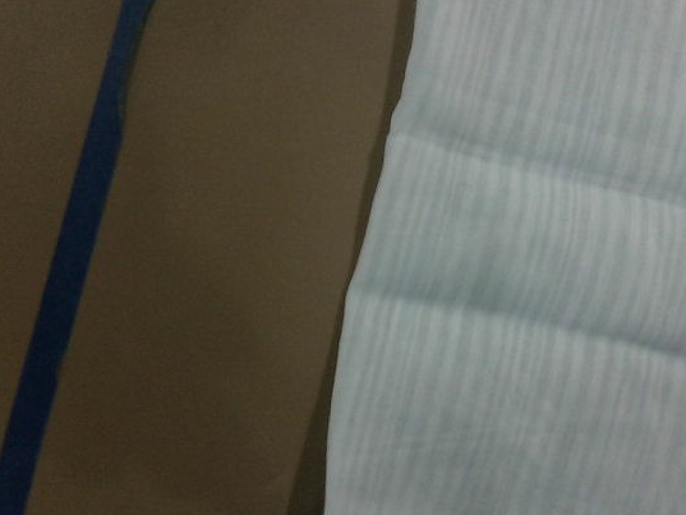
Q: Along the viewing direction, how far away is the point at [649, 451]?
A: In camera coordinates, the point at [649, 451] has a depth of 15.6 cm.
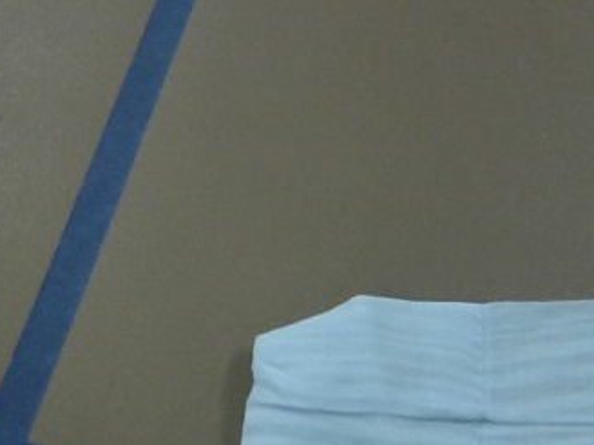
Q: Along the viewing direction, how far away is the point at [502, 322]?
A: In camera coordinates, the point at [502, 322] has a depth of 18.7 cm.
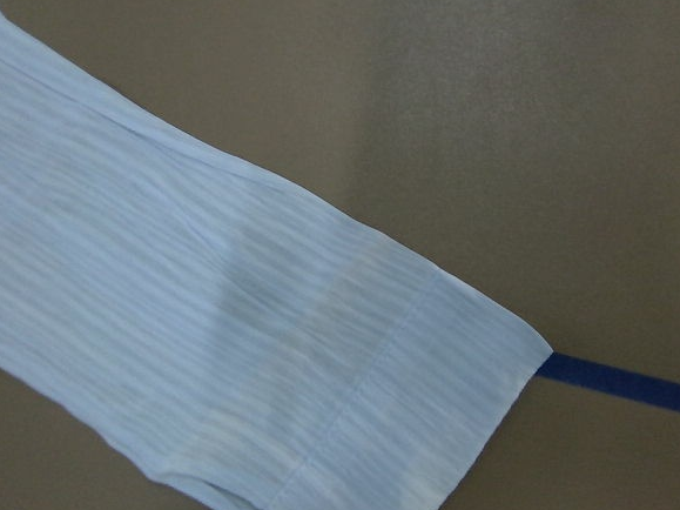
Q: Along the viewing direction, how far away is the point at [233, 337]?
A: In camera coordinates, the point at [233, 337] has a depth of 20.7 cm.
